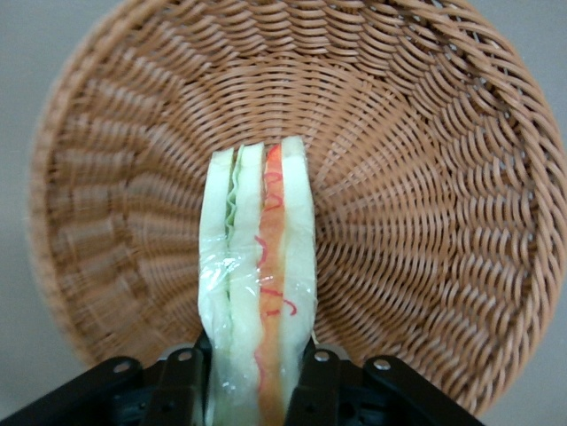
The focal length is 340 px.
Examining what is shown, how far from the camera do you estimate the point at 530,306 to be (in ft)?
0.565

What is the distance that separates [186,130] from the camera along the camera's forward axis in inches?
8.69

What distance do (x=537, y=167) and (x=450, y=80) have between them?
0.194ft

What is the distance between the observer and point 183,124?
220 mm

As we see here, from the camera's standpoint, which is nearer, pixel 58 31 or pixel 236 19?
pixel 236 19

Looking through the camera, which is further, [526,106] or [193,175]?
[193,175]

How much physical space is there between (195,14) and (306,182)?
0.107 meters

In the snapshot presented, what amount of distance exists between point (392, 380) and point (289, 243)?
0.069 m

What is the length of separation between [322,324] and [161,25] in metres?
0.204

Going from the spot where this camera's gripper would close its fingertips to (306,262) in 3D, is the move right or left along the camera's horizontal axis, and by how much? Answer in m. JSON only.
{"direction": "right", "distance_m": 0.021}

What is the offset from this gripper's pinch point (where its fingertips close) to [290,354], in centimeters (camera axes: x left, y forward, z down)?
(-1.4, -3.2, 0.0)

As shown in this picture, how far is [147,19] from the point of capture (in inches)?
6.90

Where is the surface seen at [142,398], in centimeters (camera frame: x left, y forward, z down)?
(3.8, 8.9, 4.7)

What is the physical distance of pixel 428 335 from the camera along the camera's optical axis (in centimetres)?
21.9

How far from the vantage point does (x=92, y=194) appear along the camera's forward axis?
0.717 feet

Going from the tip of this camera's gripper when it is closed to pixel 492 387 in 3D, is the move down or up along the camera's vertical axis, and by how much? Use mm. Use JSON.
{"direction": "down", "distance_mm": 39}

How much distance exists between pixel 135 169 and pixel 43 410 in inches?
6.57

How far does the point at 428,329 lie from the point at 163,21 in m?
0.237

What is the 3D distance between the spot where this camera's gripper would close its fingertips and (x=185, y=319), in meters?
0.102

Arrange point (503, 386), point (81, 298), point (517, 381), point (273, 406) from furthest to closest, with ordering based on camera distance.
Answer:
1. point (517, 381)
2. point (81, 298)
3. point (503, 386)
4. point (273, 406)

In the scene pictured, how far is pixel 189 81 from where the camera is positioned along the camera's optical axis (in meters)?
0.214

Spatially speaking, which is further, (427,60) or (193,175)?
(193,175)

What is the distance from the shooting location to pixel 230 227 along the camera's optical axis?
6.12 inches

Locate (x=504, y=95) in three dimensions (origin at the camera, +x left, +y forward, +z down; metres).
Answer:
(-0.101, 0.157, -0.056)

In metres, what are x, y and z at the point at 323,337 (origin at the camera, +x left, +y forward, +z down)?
(-0.026, 0.237, 0.083)

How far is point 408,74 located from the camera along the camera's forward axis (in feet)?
0.618

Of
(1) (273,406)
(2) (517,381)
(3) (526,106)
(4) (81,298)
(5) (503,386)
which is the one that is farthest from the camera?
(2) (517,381)
